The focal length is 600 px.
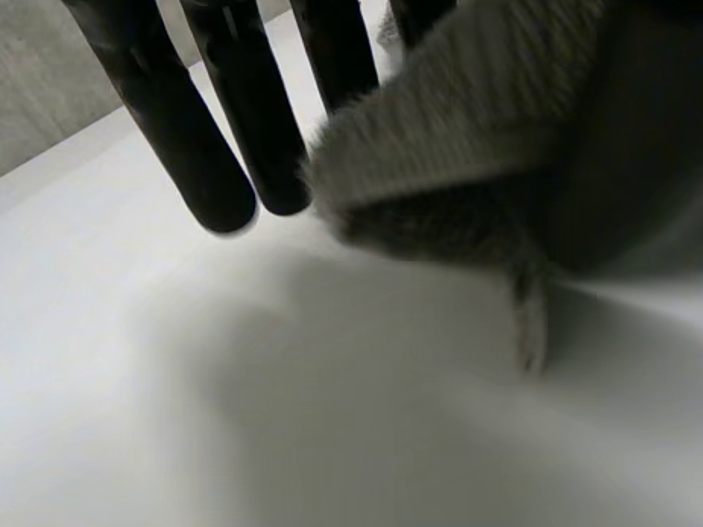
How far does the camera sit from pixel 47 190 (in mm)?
476

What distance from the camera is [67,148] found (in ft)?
1.788

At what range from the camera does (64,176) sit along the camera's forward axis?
1.599 ft

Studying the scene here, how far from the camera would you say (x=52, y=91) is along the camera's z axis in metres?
0.563

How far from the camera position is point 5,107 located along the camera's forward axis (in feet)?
1.785

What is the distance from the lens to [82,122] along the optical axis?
1.908ft

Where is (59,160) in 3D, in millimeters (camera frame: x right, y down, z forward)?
(-246, -88, 524)

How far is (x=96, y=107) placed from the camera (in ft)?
1.923

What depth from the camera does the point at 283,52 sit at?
56.6 cm

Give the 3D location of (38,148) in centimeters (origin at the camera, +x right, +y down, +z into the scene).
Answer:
(-28.5, -10.6, 56.6)

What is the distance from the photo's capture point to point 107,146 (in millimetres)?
510
